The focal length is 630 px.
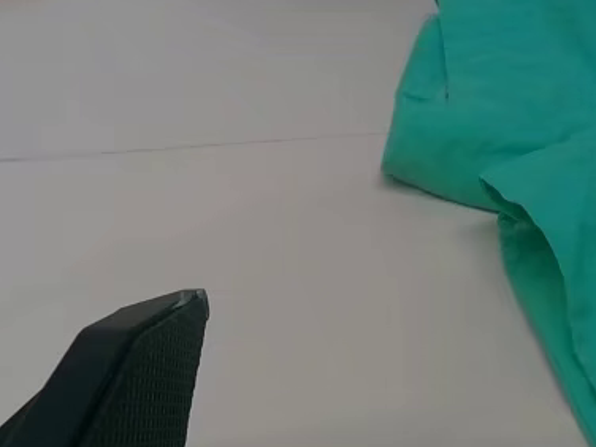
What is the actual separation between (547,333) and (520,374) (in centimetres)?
1.5

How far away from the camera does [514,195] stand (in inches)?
7.34

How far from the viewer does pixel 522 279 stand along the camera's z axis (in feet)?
0.636

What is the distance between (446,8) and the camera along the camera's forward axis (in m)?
0.344

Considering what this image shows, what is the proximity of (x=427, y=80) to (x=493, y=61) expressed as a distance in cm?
3.3

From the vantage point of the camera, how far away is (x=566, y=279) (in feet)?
0.556

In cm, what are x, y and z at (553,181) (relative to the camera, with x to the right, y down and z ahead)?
(8.2, -1.4, 19.4)

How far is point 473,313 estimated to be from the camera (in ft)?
0.629

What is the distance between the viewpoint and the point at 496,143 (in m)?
0.232

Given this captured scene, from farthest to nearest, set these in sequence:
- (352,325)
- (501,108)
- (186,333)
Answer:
(501,108)
(352,325)
(186,333)

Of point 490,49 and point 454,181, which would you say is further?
point 490,49

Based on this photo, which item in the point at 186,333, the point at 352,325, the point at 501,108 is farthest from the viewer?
the point at 501,108

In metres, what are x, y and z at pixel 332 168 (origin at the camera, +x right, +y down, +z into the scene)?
(0.015, -0.023, 0.266)

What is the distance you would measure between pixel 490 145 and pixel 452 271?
2.22 inches

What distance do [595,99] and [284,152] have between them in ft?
0.450

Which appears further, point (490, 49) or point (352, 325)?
point (490, 49)

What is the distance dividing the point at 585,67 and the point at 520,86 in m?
0.037

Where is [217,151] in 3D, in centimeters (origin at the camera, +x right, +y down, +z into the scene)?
(-3.5, -3.2, 28.6)

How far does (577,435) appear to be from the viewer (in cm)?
15.2

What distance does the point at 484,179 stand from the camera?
0.638 ft

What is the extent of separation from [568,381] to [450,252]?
6.7 centimetres

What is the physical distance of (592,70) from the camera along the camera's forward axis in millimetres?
276
